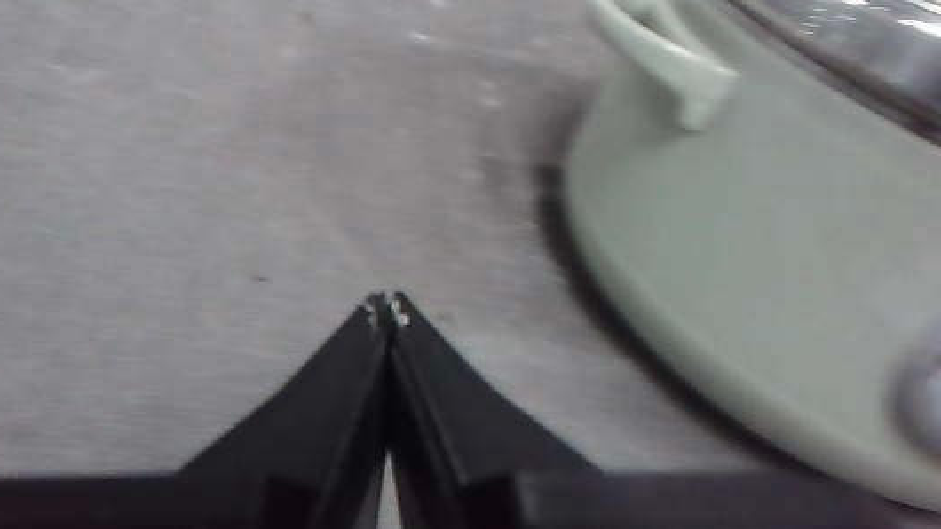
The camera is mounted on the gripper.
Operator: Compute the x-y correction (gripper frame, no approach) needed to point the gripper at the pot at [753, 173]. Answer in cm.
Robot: right: 12.0 centimetres, down: 2.6 centimetres
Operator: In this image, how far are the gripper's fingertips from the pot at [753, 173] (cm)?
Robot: about 17.9 centimetres
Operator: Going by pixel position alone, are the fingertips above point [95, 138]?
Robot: no
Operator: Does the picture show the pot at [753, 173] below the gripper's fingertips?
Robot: no
